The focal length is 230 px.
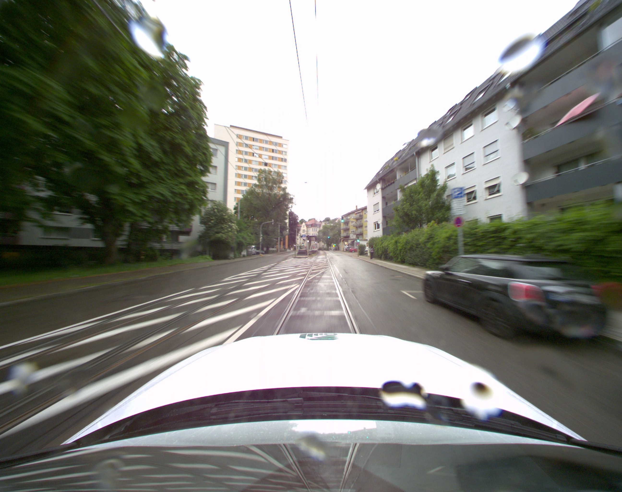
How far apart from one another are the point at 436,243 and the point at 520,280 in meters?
10.4

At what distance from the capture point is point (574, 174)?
12608 mm

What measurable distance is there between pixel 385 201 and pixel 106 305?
3216cm

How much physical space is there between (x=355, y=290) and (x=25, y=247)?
3639cm

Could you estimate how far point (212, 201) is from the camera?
36.2 meters

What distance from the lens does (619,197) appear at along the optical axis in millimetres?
11075

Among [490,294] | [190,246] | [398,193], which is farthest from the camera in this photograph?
[190,246]

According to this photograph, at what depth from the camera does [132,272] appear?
14.1m

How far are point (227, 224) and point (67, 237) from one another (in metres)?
17.8

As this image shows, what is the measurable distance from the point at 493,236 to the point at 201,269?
56.8ft

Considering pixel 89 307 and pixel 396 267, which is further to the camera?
pixel 396 267

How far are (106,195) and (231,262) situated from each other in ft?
40.6

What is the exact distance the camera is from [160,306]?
610 centimetres

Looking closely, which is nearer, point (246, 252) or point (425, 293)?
point (425, 293)

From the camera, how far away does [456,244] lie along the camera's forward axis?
12237mm

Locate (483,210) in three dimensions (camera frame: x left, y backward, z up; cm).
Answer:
(-1318, -1821, 260)

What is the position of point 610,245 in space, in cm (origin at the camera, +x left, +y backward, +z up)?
(-692, -546, -2)

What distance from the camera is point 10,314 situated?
5674 millimetres

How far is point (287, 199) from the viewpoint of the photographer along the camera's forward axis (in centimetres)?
5735

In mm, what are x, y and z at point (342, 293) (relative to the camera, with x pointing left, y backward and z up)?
(-885, -7588, -1566)

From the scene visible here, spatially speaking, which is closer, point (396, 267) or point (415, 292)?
point (415, 292)

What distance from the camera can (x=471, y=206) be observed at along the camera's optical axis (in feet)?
63.3

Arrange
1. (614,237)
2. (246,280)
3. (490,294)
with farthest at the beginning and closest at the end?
(246,280), (614,237), (490,294)
